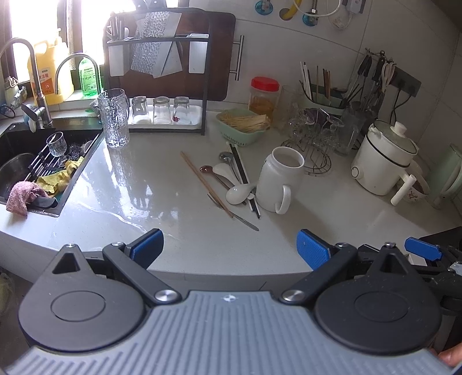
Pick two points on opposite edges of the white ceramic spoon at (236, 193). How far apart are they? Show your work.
Real size ≈ 7.6 cm
Endpoints: (227, 201), (252, 183)
Apparent size = √((252 − 227)² + (201 − 183)²) = 31 px
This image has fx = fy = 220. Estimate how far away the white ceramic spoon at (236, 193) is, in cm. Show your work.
Distance = focal length × real size / apparent size = 220 × 7.6 / 31 = 53.9 cm
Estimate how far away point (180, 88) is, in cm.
63.6
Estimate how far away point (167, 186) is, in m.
0.515
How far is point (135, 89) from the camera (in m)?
0.611
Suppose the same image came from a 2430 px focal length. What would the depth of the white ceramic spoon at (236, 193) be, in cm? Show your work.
Distance = focal length × real size / apparent size = 2430 × 7.6 / 31 = 595.7 cm
